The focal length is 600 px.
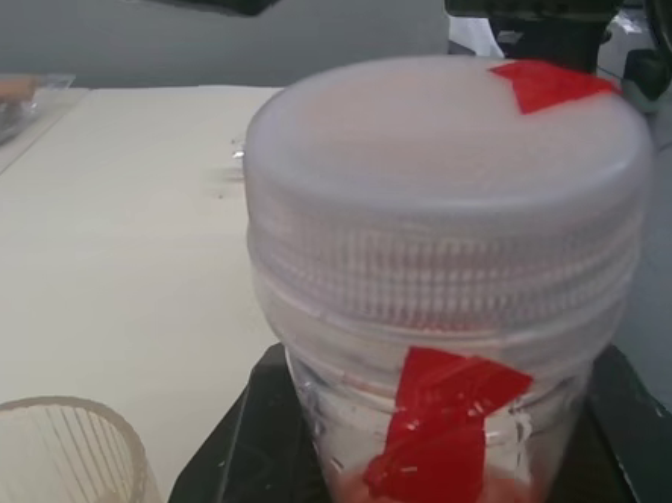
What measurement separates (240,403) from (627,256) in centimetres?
4.4

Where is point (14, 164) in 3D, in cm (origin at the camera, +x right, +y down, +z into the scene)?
(-27.1, -7.3, 52.1)

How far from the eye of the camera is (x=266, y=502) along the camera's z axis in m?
0.057

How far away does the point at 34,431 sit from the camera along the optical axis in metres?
0.170

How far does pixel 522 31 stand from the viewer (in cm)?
15.2

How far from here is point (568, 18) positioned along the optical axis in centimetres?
13.1

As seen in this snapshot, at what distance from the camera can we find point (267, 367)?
0.238 ft

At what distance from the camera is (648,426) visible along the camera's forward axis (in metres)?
0.060

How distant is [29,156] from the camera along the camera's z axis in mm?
532

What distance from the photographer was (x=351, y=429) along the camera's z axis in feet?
0.193

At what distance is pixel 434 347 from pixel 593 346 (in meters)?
0.017

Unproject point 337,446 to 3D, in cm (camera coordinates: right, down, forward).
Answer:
(0.0, 2.0, 6.1)

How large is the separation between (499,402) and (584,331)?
0.034 ft

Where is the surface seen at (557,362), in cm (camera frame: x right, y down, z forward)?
(2.1, 1.0, 5.5)

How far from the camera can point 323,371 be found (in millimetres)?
57
